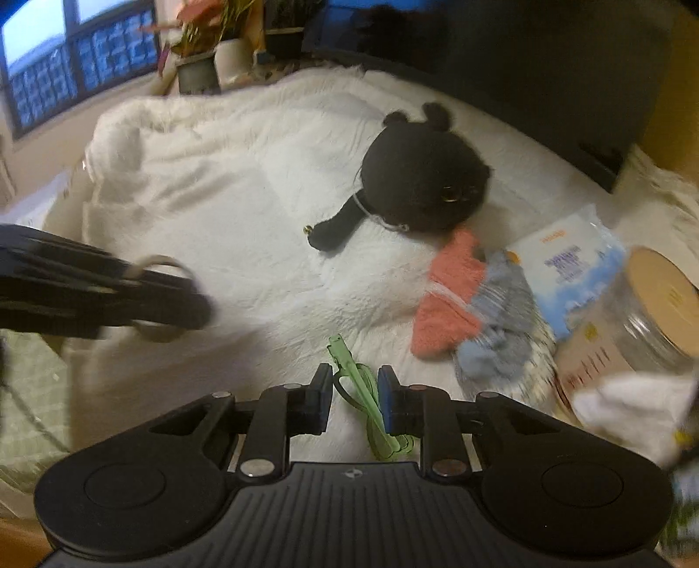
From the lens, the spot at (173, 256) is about 9 in away.
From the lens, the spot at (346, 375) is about 7 in away.
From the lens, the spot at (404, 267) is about 9 in away.
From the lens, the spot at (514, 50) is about 8 in away.
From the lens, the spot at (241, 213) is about 11 in away.
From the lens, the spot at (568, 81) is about 7 in away.
